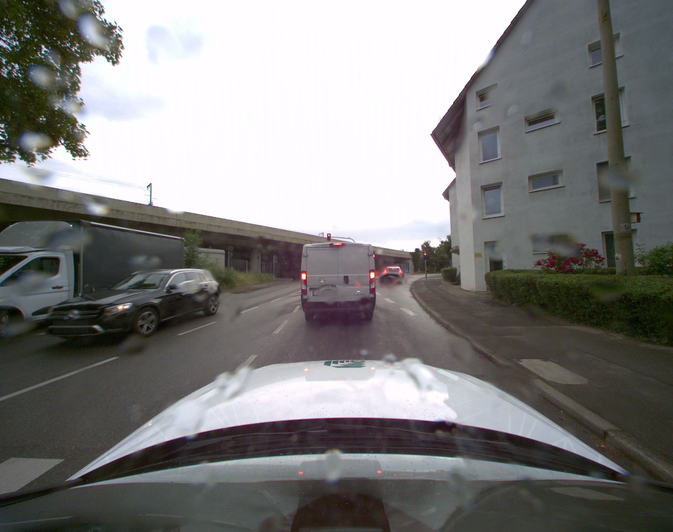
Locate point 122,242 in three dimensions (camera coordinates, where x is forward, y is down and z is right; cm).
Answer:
(938, -81, -814)

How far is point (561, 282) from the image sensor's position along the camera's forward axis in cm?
587

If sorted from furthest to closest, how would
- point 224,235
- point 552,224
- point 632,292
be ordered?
point 224,235, point 552,224, point 632,292

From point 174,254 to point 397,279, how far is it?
17.6m

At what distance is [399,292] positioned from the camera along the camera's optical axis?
1505 cm

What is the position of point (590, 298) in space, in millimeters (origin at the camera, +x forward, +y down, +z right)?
(5195, 691, 5132)

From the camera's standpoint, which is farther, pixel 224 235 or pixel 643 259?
pixel 224 235

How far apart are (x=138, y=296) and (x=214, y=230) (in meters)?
25.8

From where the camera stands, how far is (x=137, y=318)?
19.7ft

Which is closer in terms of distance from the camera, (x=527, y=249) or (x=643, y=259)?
(x=643, y=259)

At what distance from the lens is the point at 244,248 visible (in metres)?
37.9

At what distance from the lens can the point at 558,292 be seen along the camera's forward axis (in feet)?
19.8

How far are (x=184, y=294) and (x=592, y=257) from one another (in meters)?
11.7

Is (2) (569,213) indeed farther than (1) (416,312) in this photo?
Yes

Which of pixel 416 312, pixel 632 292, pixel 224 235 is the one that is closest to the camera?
pixel 632 292

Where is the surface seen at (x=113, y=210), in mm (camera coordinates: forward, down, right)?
(22655, -4768, -20465)

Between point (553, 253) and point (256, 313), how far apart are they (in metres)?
9.70

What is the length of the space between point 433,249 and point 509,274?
74.5 meters

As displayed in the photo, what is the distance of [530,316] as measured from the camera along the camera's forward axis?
651 centimetres

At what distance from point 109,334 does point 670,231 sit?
17298 millimetres

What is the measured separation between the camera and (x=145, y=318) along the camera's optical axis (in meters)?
6.07

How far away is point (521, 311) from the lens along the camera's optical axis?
7246 millimetres

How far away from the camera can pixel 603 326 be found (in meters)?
5.17
